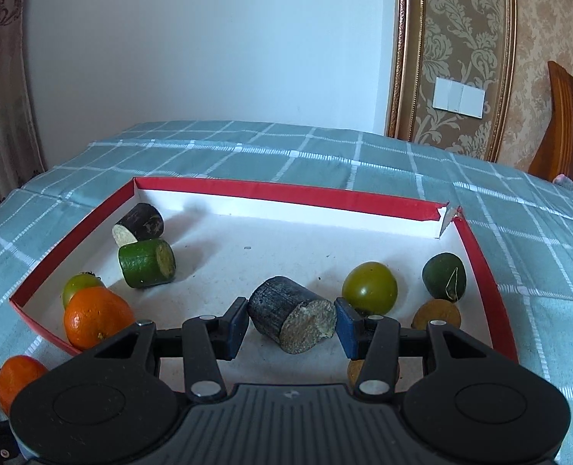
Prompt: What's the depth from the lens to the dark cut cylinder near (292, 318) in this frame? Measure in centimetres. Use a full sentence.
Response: The camera depth at the dark cut cylinder near (292, 318) is 12.2 centimeters.

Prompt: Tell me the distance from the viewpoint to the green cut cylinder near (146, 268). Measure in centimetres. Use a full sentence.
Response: The z-distance from the camera to the green cut cylinder near (146, 268) is 17.5 centimeters.

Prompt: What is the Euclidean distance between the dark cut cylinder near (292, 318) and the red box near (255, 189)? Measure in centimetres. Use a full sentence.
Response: The dark cut cylinder near (292, 318) and the red box near (255, 189) sit about 15.7 centimeters from each other.

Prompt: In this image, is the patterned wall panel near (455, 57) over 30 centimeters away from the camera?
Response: Yes

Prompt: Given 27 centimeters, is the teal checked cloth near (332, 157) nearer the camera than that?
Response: No

